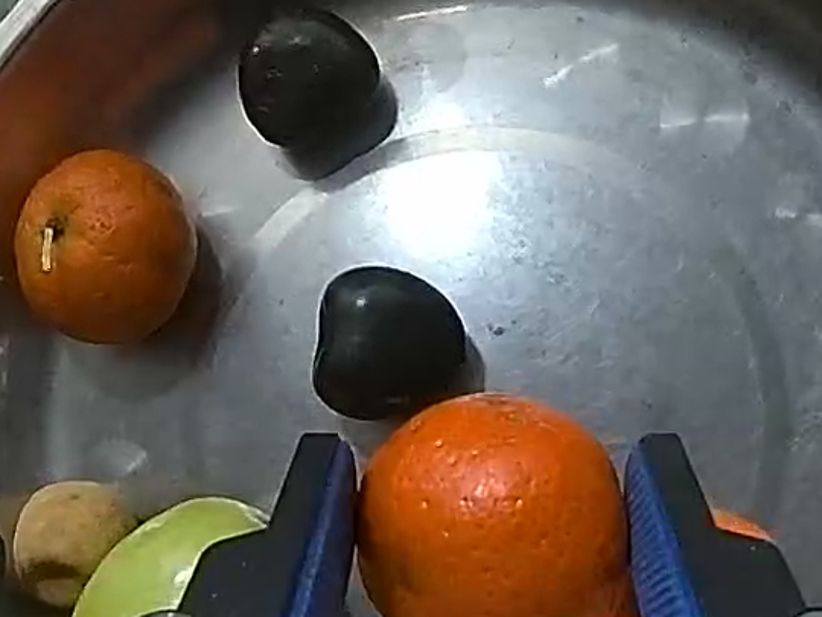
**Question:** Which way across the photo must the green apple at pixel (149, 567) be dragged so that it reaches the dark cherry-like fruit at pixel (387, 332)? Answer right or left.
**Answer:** right

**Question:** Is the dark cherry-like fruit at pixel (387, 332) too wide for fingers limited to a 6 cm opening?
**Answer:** no

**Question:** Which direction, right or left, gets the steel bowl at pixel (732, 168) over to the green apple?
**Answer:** left

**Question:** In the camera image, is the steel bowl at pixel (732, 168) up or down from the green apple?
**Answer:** up

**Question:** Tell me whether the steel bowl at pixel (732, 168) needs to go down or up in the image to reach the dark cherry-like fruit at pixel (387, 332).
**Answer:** down

